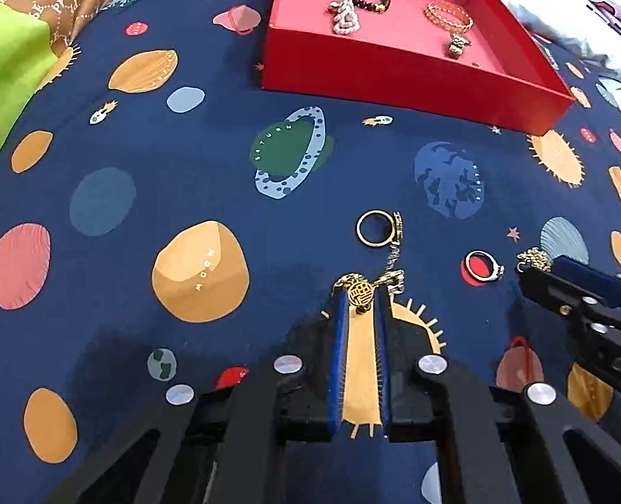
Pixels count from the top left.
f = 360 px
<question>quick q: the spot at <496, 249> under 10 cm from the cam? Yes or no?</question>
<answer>no</answer>
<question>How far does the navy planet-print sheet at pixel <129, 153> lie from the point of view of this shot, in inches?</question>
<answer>about 7.0 in</answer>
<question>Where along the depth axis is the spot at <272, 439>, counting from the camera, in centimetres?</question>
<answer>about 6.3 cm</answer>
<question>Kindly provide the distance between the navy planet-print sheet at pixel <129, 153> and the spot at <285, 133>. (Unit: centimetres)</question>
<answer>about 9.4 cm</answer>
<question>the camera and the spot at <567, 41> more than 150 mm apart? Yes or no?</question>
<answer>yes</answer>
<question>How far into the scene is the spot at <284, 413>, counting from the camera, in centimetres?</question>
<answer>about 7.5 cm</answer>
